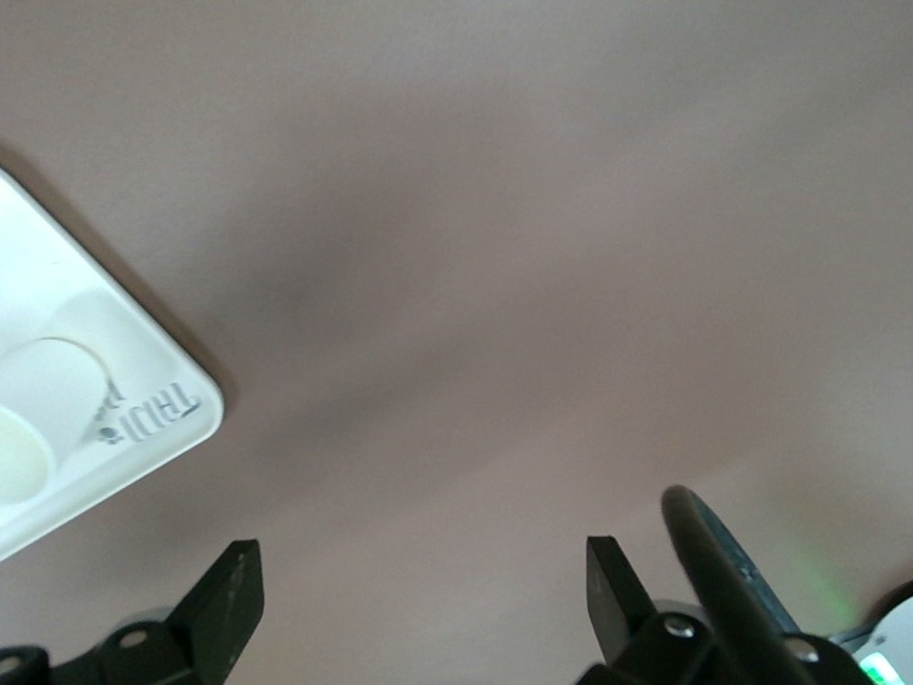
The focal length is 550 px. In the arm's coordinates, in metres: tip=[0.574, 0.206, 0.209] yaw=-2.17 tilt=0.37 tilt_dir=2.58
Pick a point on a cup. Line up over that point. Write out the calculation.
Cup: pixel (52, 378)
Spot straight below the gripper: (433, 285)
Offset right in the image ≈ -0.223 m
Offset up in the image ≈ -0.035 m
Image right, in the arm's axes = (cos(yaw), sin(yaw)) = (cos(-2.17), sin(-2.17)) = (-0.564, -0.826)
Image up, in the arm's axes = (-sin(yaw), cos(yaw)) = (0.826, -0.564)
Move = offset right · image right + offset up · image up = -0.223 · (-0.564, -0.826) + (-0.035) · (0.826, -0.564) = (0.097, 0.204) m
Target = tip + move = (0.574, 0.206) + (0.097, 0.204) = (0.671, 0.410) m
Distance to move = √(0.097² + 0.204²) = 0.226 m
Already lined up (within 0.02 m)? 0.226 ≥ 0.02, so no
